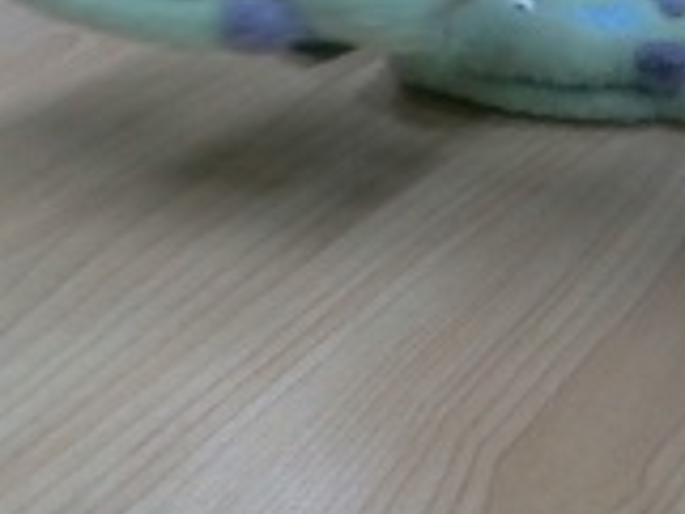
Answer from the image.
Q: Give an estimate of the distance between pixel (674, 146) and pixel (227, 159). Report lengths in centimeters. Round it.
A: approx. 12cm
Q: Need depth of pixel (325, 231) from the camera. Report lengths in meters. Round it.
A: approx. 0.23m
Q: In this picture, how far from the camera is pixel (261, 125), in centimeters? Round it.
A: approx. 27cm
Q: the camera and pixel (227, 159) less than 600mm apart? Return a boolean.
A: true
